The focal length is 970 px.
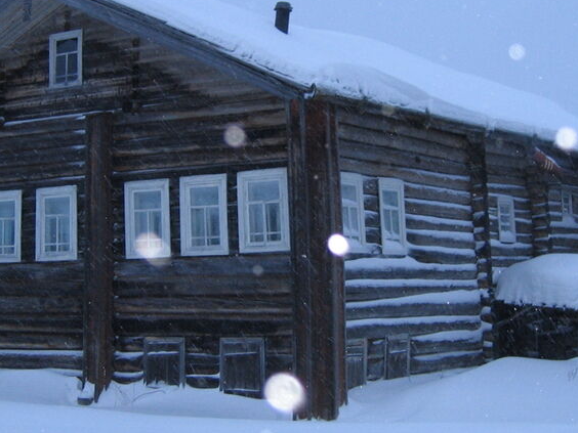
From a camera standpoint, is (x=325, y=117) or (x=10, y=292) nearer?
(x=325, y=117)

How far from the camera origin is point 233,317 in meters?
14.2

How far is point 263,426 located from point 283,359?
1.65m

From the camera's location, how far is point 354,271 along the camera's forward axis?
46.8 ft

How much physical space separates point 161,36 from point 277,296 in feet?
13.7

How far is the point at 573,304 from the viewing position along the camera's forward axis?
17.0 m

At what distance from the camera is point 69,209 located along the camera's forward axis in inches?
640

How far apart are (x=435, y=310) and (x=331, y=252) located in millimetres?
3865

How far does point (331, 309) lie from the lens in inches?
519

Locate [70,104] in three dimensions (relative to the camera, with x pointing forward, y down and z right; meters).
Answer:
(16.11, -1.85, -3.62)

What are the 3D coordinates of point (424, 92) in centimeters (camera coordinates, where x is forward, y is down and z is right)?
(1481, -190, 208)

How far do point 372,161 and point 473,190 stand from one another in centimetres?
356

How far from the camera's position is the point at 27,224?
659 inches

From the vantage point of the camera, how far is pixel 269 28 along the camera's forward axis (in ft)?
54.5

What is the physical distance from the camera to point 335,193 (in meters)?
13.5

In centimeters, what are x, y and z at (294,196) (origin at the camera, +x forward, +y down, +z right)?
(1342, -28, 8)

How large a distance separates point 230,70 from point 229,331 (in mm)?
3791

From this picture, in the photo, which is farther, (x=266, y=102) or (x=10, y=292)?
(x=10, y=292)

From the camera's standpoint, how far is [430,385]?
14.4 meters

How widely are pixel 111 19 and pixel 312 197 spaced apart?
4388mm

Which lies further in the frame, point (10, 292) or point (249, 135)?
point (10, 292)
